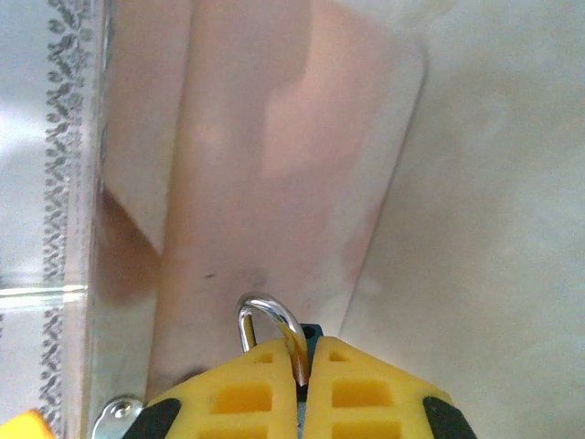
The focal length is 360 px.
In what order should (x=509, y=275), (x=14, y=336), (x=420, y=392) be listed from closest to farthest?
(x=420, y=392)
(x=509, y=275)
(x=14, y=336)

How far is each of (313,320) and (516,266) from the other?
2.71 inches

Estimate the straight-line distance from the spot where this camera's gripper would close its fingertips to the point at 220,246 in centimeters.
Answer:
3.6

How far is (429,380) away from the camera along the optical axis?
105 mm

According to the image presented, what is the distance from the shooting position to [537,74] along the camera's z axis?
0.276 feet

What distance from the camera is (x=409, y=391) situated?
6.6cm

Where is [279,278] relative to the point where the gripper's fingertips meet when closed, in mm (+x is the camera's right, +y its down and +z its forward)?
(-5, -18, 23)

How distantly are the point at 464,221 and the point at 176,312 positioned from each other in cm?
8.3

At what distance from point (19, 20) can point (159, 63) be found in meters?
0.413

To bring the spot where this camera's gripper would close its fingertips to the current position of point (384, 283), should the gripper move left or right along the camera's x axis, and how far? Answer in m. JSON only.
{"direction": "right", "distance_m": 0.030}

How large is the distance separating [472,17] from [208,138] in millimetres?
79

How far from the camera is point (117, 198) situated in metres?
0.077

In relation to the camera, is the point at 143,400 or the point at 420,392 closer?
the point at 420,392

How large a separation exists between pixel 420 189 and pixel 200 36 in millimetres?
74

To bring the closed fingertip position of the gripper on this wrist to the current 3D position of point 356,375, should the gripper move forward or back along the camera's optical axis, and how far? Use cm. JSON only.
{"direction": "back", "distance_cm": 2.1}

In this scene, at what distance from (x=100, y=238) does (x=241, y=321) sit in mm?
52

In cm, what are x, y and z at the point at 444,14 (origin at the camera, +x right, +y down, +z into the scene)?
(4.5, -6.2, 10.5)

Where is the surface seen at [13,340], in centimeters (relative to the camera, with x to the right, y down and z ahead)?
(-50.5, 21.2, 64.2)

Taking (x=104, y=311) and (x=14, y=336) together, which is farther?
(x=14, y=336)

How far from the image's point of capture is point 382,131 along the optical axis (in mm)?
112

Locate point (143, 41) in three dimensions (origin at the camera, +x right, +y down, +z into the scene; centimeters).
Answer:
(-2.9, -3.6, 7.0)

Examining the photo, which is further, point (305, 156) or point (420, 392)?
point (305, 156)

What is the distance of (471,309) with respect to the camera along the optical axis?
9.5cm

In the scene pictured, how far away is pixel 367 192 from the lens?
11.9 cm

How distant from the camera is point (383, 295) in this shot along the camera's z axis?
0.121 meters

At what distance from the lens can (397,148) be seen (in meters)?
0.117

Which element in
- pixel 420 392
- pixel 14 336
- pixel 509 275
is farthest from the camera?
pixel 14 336
